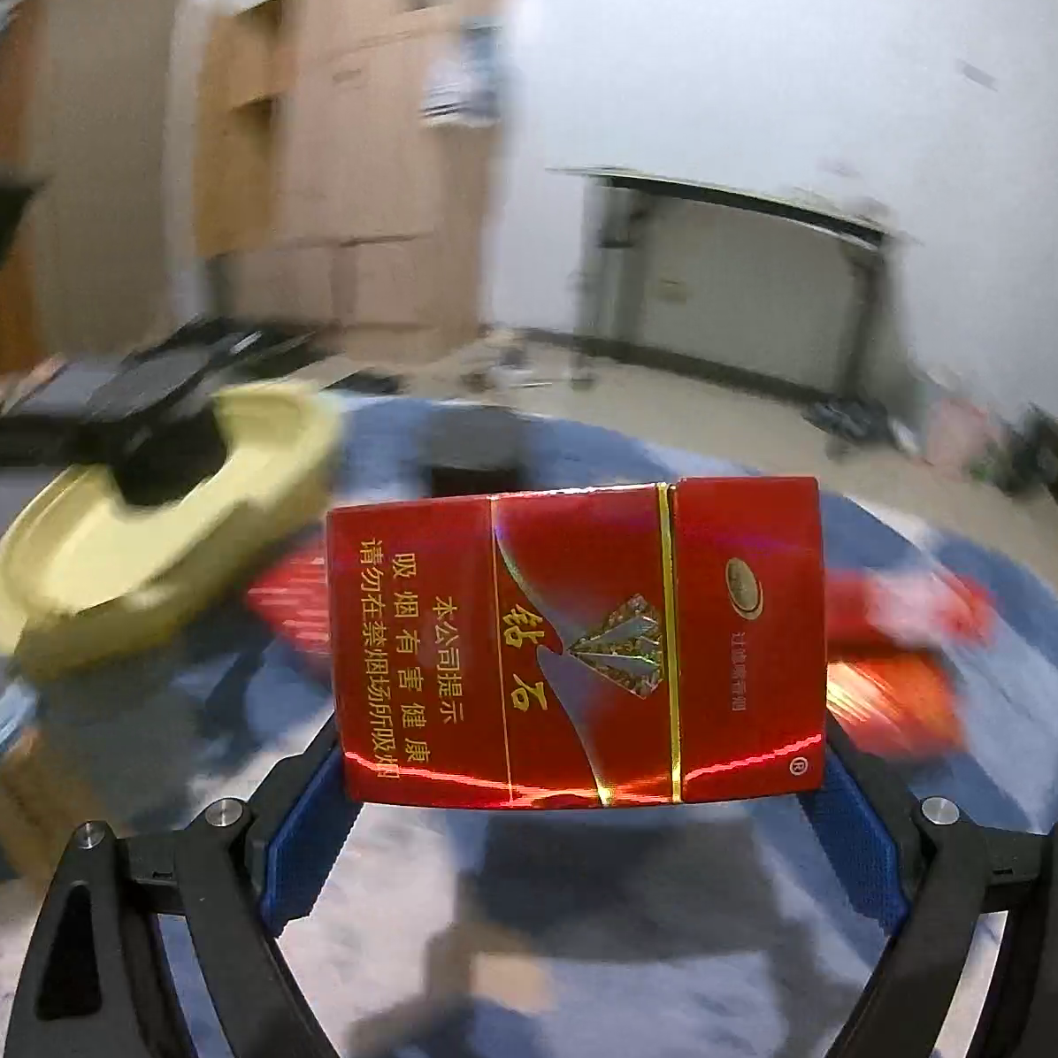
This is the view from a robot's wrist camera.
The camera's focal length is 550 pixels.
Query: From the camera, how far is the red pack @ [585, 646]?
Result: 8.6 cm.
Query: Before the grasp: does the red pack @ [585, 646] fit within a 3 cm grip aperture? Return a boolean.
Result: false
